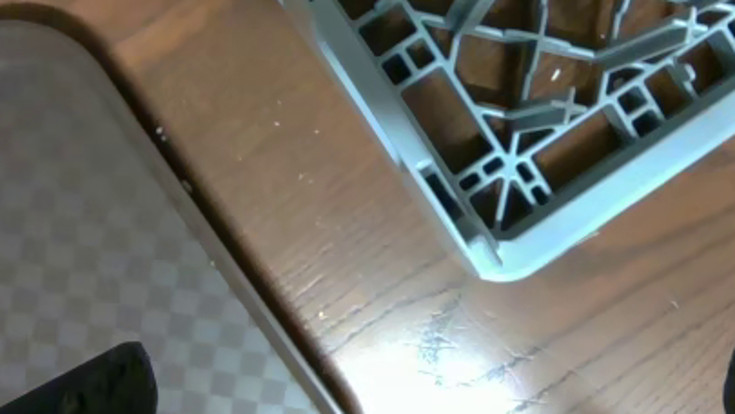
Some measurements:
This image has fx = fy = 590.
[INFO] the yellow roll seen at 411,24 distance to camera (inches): not in frame
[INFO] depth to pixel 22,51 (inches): 11.6
